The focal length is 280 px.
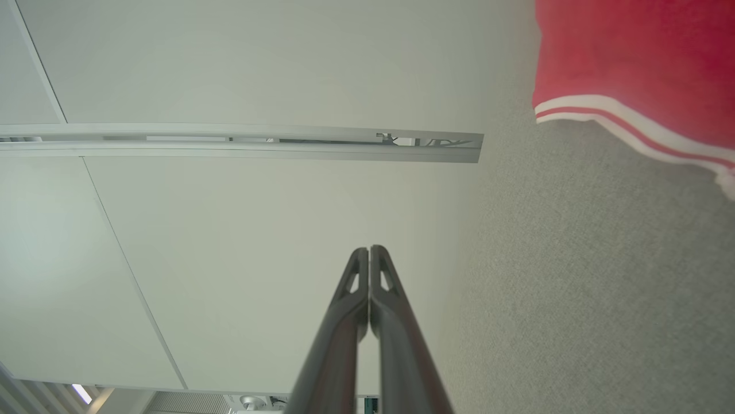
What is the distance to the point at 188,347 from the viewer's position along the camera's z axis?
1082 millimetres

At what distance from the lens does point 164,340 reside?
107.2 centimetres

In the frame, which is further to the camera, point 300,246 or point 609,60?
point 300,246

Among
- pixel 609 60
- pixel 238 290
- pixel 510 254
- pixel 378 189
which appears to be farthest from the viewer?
pixel 238 290

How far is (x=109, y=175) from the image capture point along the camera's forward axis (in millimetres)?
761

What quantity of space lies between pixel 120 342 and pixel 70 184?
67.8cm

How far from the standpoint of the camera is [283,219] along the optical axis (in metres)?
0.801

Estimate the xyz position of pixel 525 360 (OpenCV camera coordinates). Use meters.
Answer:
(0.140, 0.119, 0.248)

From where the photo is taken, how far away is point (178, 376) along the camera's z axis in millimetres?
1171

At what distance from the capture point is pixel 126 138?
708 mm

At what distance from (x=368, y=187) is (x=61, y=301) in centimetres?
121.5

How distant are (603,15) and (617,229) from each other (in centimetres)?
11.1

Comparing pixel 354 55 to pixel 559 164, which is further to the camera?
pixel 354 55

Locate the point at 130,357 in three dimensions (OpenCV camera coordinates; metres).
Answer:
(-0.978, 0.539, 1.132)

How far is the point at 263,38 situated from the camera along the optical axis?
23.53 inches

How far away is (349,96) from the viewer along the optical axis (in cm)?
64.7

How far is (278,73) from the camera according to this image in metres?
0.630

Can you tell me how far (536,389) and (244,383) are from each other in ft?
4.134

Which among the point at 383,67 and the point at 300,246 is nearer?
the point at 383,67

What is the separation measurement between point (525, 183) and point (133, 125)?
0.871 metres

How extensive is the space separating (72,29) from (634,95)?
997 millimetres

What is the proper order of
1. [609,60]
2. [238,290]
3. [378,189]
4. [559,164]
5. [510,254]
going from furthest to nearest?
[238,290], [378,189], [510,254], [559,164], [609,60]

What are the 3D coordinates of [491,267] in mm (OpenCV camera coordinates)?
(144, 46, 331)
